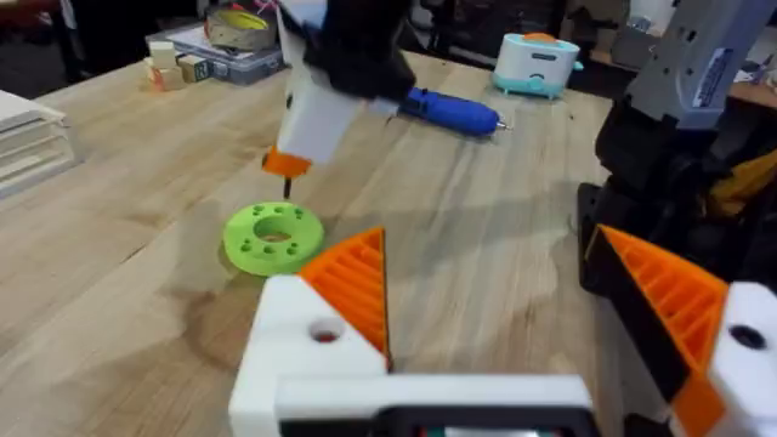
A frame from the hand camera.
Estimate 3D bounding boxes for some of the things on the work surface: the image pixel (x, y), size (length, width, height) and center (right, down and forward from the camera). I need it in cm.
green plastic disc: [276, 237]; [8.3, 8.1, 2.1]; [-10.3, 2.1, 40.0] cm

